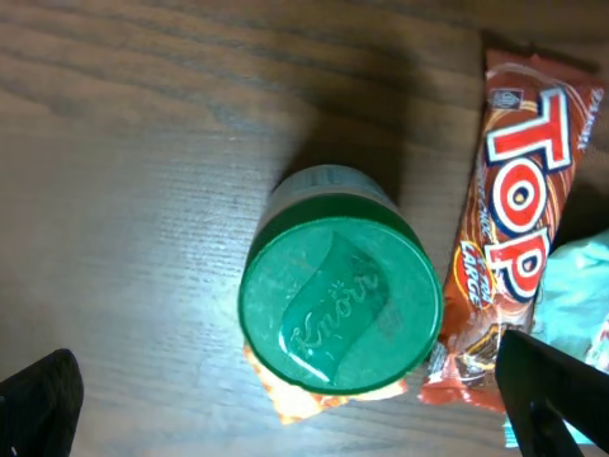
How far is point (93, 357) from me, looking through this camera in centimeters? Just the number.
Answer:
24.1
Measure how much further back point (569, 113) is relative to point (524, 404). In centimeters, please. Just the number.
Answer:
8.5
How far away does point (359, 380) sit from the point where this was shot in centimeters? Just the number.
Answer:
13.5
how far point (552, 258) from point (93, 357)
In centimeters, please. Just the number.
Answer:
25.5
